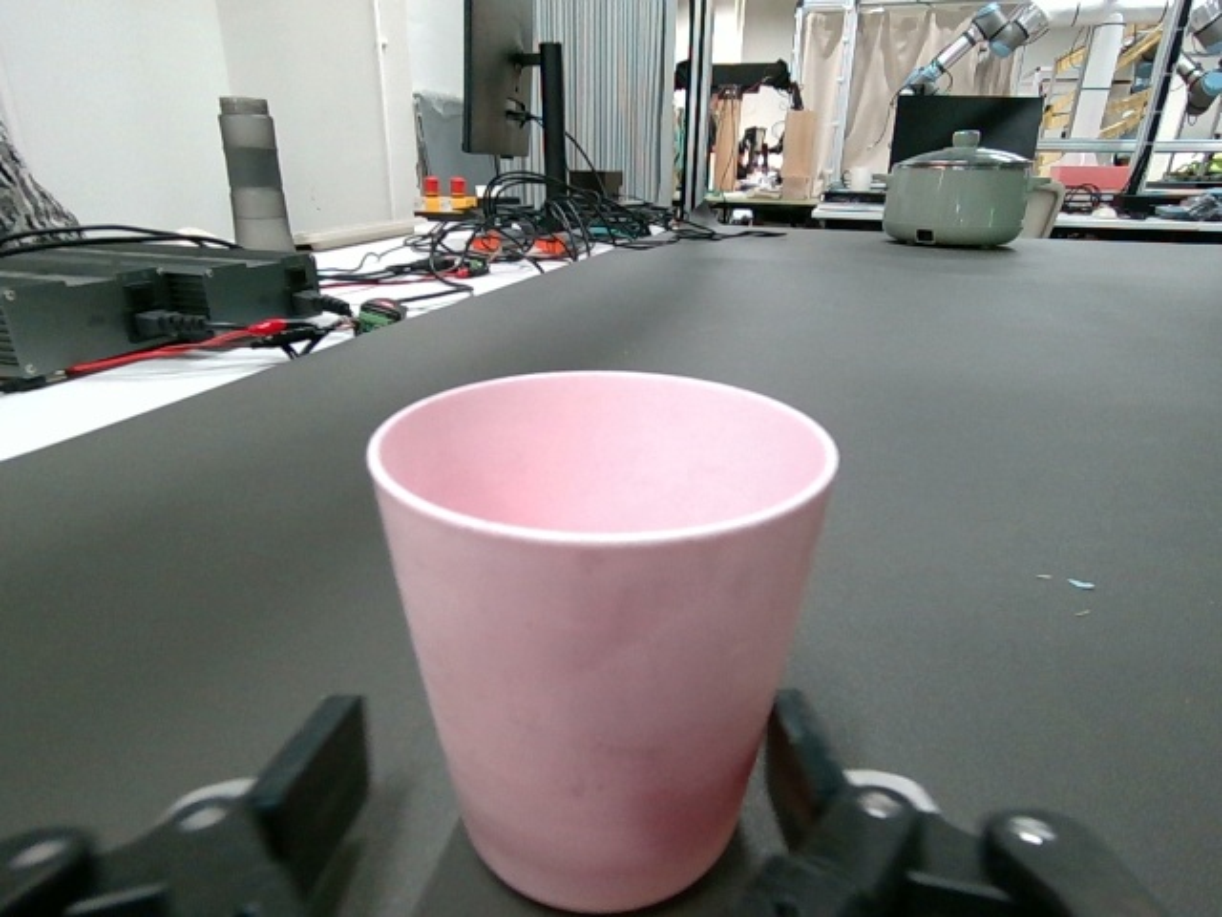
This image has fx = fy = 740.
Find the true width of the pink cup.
6.2 cm
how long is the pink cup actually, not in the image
9.8 cm
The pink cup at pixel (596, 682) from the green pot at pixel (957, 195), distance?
139.4 cm
